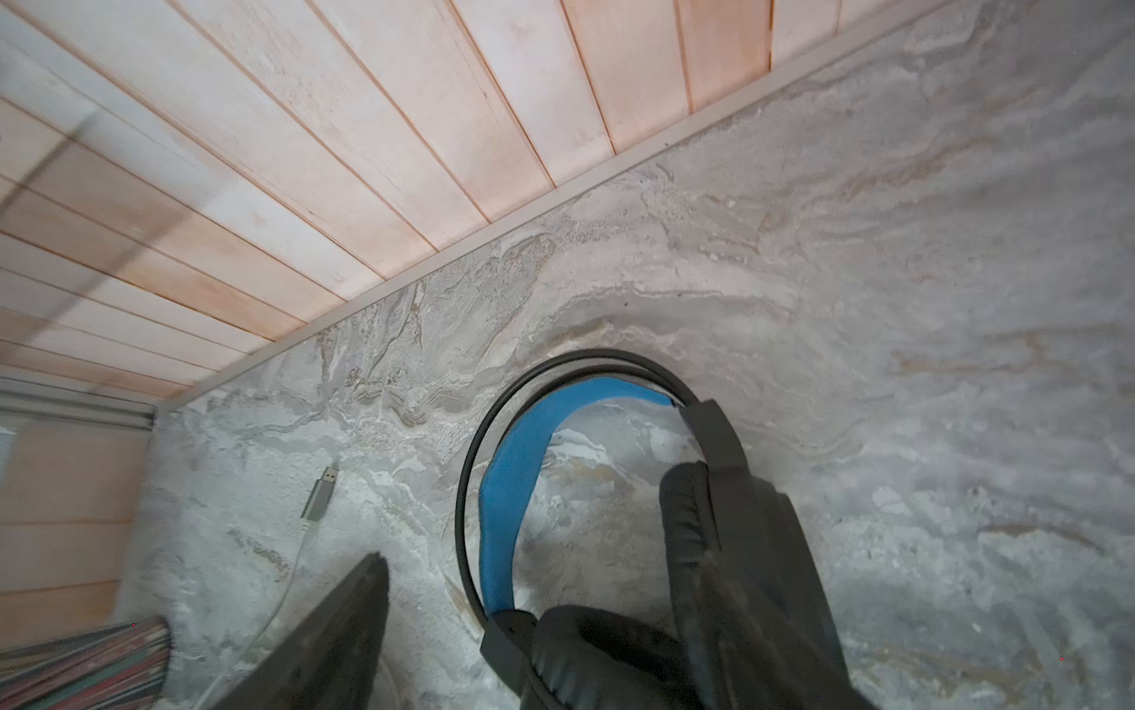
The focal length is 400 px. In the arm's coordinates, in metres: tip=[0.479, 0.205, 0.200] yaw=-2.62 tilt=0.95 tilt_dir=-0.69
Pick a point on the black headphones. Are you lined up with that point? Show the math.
Black headphones: at (758, 654)
Where the gripper would land, going straight down: (664, 544)
Gap right in the image ≈ 0.045 m
Gap up in the image ≈ -0.011 m
Image right, in the arm's axes = (cos(yaw), sin(yaw)) = (cos(-2.62), sin(-2.62)) = (-0.867, -0.498)
Image up, in the arm's axes = (-sin(yaw), cos(yaw)) = (0.498, -0.867)
Move = gap right × image right + gap up × image up = 0.045 × (-0.867, -0.498) + (-0.011) × (0.498, -0.867) = (-0.044, -0.013) m
Target = tip + move = (0.479, 0.205) + (-0.044, -0.013) = (0.435, 0.192) m
Distance to move = √((-0.044)² + (-0.013)²) = 0.046 m
Lined up (within 0.02 m)? 0.046 ≥ 0.02, so no
